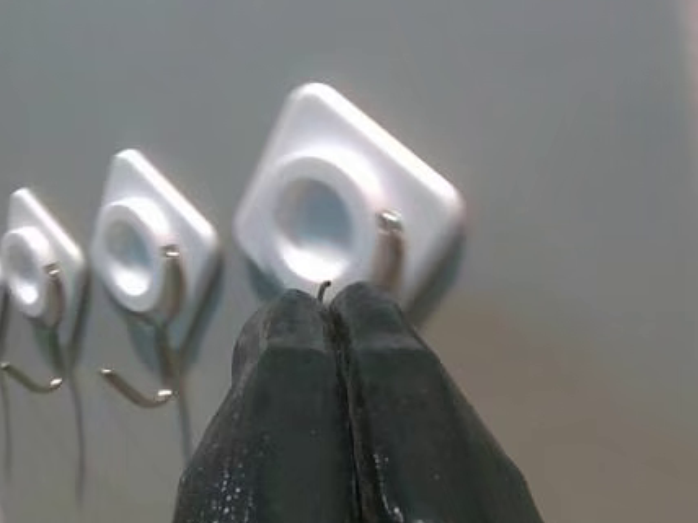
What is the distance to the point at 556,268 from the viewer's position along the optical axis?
0.112 meters

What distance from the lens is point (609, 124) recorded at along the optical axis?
0.103m

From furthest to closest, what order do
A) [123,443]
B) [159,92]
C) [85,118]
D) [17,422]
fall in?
[17,422], [123,443], [85,118], [159,92]

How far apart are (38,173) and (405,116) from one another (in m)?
0.138

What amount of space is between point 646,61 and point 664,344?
4.2cm

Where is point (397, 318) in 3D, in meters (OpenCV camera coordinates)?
(0.007, 0.008, 0.094)

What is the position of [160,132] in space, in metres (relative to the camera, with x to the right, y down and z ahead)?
(-0.048, -0.033, 0.164)

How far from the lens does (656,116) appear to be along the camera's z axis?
3.92 inches

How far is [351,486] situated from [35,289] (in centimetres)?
18.0

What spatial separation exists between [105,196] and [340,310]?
106 millimetres

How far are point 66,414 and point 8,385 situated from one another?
4.4 cm

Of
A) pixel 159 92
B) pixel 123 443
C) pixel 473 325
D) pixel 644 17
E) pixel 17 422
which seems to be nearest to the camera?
pixel 644 17

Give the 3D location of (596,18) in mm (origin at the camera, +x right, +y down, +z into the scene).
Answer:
(36, -35, 101)

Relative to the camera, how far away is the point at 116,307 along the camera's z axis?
0.639ft

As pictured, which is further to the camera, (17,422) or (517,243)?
(17,422)

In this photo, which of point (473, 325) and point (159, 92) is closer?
point (473, 325)

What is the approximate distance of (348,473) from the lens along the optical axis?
62 mm

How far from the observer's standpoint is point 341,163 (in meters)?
0.125

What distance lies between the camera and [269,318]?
3.64 inches

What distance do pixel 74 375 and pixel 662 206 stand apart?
0.630 ft

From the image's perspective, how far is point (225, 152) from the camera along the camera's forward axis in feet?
0.498

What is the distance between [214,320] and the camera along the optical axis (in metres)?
0.170

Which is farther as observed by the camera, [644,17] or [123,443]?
[123,443]
